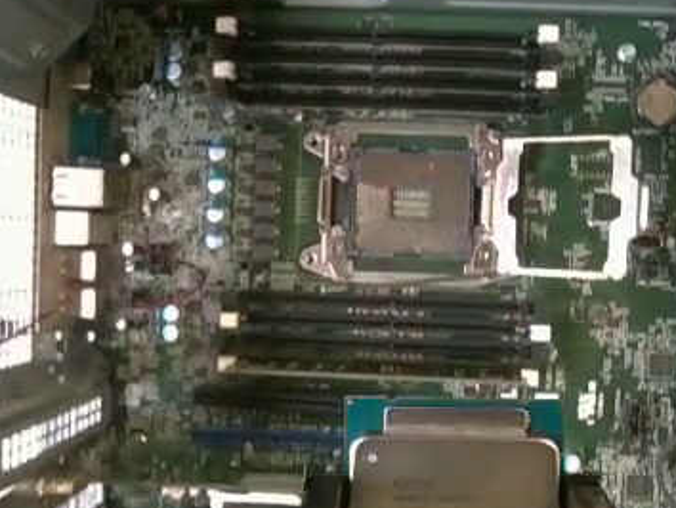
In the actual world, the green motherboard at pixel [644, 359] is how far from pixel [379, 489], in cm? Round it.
24 cm.

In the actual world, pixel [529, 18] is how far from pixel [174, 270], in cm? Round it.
21 cm.

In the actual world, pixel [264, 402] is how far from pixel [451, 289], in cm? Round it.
10 cm.

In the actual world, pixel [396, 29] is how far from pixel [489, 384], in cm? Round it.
17 cm.

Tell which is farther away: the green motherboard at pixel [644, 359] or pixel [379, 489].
The green motherboard at pixel [644, 359].

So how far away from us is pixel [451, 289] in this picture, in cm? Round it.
36 cm.

